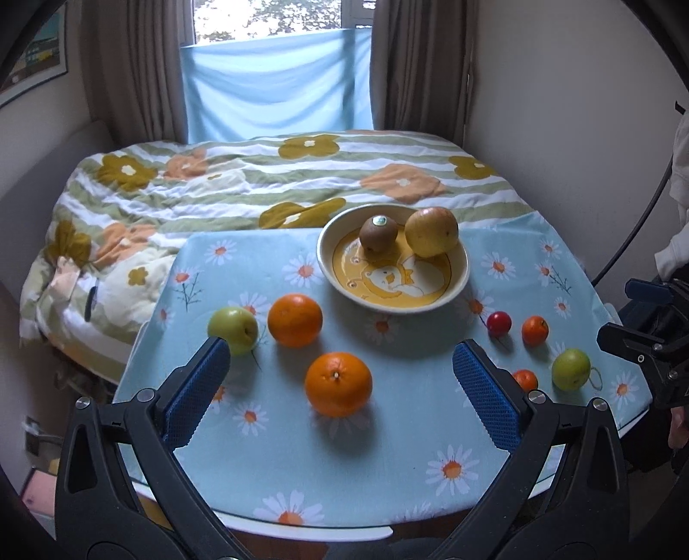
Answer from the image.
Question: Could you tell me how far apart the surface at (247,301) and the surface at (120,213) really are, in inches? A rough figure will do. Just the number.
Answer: 34

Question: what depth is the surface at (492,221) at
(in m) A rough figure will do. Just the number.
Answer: 0.70

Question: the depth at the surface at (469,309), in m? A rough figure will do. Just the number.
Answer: 0.30

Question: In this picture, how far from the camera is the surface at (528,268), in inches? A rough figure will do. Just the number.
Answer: 14

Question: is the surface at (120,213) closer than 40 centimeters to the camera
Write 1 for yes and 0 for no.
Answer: 0

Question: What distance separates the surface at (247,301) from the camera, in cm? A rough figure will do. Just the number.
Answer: 31

